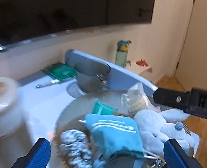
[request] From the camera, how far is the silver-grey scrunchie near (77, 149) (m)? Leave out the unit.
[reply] 0.229
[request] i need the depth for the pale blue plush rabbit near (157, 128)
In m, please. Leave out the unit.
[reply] 0.278
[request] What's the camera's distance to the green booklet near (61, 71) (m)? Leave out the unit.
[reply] 0.577
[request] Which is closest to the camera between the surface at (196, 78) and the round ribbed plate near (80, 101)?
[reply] round ribbed plate near (80, 101)
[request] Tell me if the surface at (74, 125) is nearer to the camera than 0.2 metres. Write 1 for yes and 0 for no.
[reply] 0
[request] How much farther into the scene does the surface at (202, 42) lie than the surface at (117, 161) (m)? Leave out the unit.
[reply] 1.538
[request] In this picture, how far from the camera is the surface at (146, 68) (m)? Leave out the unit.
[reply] 1.166
